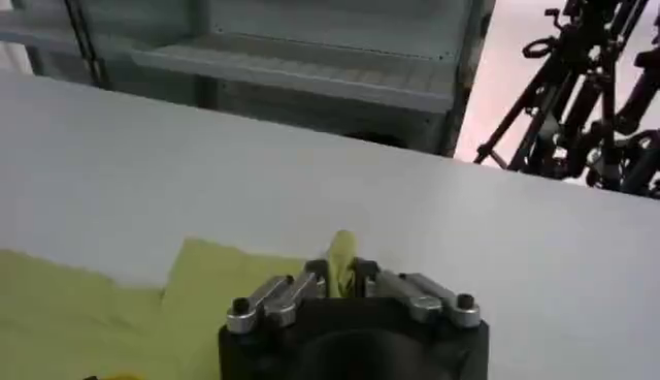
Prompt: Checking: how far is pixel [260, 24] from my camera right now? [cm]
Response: About 118.0 cm.

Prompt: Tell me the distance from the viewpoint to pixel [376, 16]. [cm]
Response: I'd say 105.1 cm.

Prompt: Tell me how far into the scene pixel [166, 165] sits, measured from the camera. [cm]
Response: It's roughly 32.1 cm from the lens.

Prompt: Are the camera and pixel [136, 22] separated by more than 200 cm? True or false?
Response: false

